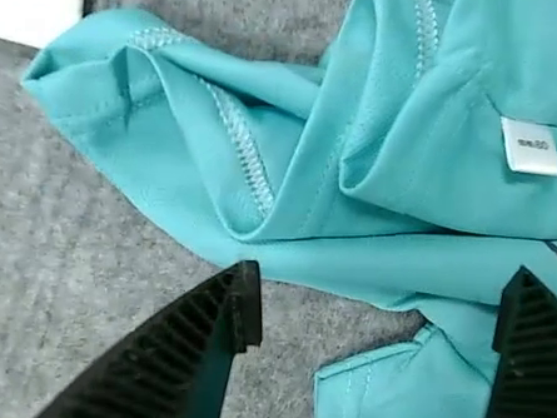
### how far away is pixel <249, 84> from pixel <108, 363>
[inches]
3

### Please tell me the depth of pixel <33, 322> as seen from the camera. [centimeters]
18

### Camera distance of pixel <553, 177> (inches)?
6

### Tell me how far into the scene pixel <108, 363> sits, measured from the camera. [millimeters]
97

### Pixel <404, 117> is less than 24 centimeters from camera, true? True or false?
true

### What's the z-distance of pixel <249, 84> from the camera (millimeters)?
154

